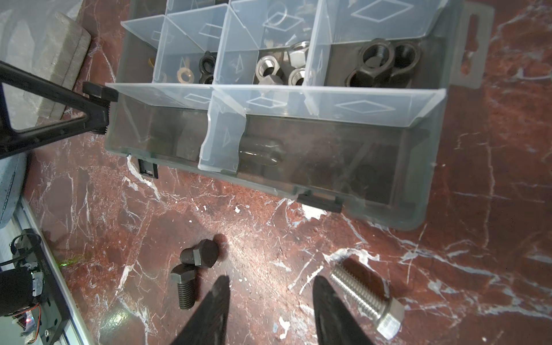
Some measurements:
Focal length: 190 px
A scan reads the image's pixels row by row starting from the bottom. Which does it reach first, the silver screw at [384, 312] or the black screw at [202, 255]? The silver screw
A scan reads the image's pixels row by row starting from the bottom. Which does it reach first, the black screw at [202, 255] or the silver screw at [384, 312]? The silver screw
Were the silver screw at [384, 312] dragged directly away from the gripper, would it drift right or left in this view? Right
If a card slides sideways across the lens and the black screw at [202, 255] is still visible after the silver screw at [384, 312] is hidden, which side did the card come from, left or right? Right
